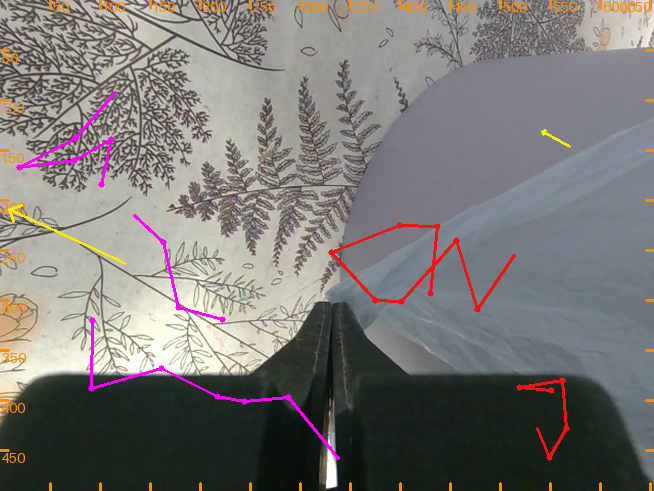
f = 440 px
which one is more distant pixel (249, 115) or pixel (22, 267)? Between pixel (249, 115) and pixel (22, 267), the more distant from the lens is pixel (249, 115).
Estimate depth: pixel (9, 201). The estimated depth of pixel (9, 201) from the camera is 132 mm.
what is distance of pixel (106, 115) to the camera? Seen from the camera, pixel (106, 115) lies at a depth of 138 mm.
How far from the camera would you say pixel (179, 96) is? The depth of pixel (179, 96) is 148 mm.
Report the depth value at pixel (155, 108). The depth at pixel (155, 108) is 145 mm.
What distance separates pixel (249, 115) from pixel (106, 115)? The real-world distance between pixel (249, 115) and pixel (106, 115) is approximately 48 mm.
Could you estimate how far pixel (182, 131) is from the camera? Measured from the camera, pixel (182, 131) is 152 mm away.
